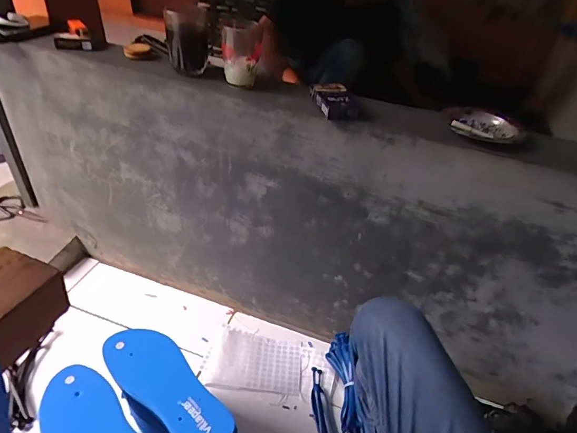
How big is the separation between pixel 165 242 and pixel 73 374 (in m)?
0.372

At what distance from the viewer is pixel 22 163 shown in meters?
0.914

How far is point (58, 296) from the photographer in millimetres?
272

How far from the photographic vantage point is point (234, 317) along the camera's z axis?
922mm

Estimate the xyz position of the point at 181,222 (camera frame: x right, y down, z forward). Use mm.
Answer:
(-227, 12, 837)

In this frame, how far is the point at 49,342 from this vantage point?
83.5 cm

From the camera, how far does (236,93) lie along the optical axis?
24.88 inches

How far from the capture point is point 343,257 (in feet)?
2.399

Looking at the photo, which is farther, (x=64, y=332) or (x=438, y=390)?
(x=64, y=332)

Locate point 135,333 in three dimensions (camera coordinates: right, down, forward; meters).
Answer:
(-0.239, 0.183, 0.615)

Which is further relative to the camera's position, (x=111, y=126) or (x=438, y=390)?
(x=111, y=126)

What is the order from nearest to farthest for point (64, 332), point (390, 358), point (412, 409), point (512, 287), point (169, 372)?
1. point (412, 409)
2. point (390, 358)
3. point (169, 372)
4. point (512, 287)
5. point (64, 332)

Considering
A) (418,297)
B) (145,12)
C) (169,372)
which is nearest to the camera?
(169,372)

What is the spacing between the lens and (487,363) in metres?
0.743

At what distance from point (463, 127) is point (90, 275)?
90.7 cm

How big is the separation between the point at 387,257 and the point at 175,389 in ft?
1.317

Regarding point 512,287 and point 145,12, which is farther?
point 145,12

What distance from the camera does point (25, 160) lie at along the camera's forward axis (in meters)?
0.905

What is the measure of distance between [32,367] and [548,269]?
3.129 feet

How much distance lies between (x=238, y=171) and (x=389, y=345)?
1.267ft

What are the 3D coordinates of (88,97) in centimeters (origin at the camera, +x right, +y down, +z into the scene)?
(-37.3, -22.2, 73.2)

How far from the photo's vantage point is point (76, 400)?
0.535 m

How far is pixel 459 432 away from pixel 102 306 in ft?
2.581
